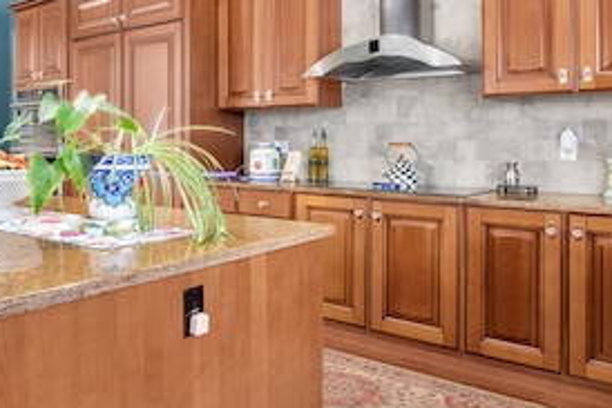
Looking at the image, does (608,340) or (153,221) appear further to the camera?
(608,340)

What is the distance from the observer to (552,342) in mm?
2811

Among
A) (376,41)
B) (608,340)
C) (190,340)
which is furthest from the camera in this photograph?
(376,41)

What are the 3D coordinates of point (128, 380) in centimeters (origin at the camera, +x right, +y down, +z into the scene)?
(-35, 34, 115)

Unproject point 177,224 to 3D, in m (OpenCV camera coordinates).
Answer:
(-0.39, 0.06, 1.72)

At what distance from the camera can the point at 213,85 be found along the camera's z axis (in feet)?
12.8

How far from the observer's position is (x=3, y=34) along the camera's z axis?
228 inches

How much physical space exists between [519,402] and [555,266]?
0.62 metres

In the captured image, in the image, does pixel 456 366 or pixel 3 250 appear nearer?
pixel 3 250

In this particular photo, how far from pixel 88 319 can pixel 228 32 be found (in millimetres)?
3136

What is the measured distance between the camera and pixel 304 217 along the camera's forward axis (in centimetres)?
336

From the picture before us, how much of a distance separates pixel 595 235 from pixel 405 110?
126 centimetres

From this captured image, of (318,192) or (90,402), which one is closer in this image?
(90,402)

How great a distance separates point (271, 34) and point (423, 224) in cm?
153

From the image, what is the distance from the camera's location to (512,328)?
114 inches

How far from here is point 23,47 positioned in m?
4.62

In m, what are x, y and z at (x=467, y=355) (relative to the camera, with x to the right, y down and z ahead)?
(0.68, 0.67, 3.04)

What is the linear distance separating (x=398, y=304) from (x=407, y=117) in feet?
3.62

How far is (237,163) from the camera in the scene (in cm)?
417

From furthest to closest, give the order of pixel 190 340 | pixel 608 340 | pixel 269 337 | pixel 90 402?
1. pixel 608 340
2. pixel 269 337
3. pixel 190 340
4. pixel 90 402

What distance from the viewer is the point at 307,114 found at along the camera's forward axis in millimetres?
3939

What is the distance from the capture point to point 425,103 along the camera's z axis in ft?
11.6

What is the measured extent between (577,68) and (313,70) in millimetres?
1256
